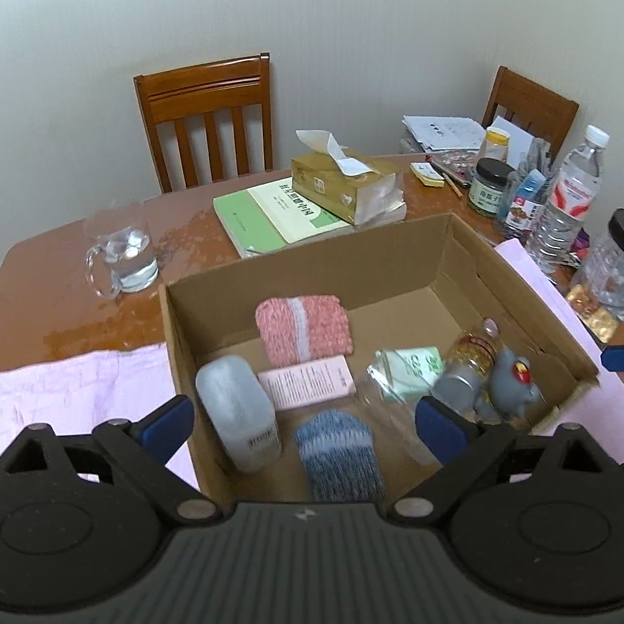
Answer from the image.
Grasp planning: width of the white bottle? Answer in a sentence.
Side to side, the width of the white bottle is about 0.042 meters.
Find the distance between the pink cloth near (61, 391) and the pink carton near (307, 381). Answer in a sentence.
distance from the pink cloth to the pink carton is roughly 0.259 meters
